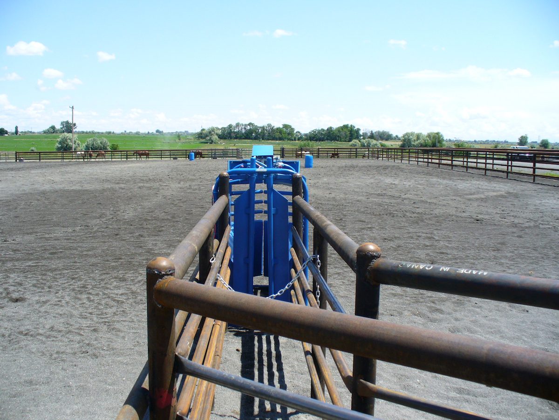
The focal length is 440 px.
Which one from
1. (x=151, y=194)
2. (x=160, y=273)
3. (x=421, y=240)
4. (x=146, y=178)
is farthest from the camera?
(x=146, y=178)

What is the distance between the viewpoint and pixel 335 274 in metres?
6.21

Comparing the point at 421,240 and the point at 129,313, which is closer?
the point at 129,313

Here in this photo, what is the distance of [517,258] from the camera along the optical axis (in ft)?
22.2

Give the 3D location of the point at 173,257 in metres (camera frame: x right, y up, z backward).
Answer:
(-0.39, -0.17, -1.61)

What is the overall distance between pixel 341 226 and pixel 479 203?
555 cm

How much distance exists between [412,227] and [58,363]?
736 centimetres

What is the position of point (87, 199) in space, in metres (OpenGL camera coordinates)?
(-5.90, 0.32, -13.59)

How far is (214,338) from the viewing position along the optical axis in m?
2.55

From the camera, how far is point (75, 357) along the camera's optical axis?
382 cm

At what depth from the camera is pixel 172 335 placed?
1.37 m

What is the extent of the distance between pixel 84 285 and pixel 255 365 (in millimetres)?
3078

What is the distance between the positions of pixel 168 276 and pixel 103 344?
3.22 meters

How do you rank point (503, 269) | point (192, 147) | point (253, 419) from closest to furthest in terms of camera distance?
point (253, 419)
point (503, 269)
point (192, 147)

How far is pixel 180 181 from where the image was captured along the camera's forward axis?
19062mm

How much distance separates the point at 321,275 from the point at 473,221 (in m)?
8.17

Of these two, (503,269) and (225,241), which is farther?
(503,269)

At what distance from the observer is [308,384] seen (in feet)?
11.3

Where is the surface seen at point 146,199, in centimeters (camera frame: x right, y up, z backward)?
(-409, 34, -1362)

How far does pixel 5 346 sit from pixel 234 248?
7.42ft

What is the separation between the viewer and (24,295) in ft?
17.6

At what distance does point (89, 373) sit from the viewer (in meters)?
3.55

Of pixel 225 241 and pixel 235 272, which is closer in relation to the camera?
pixel 225 241
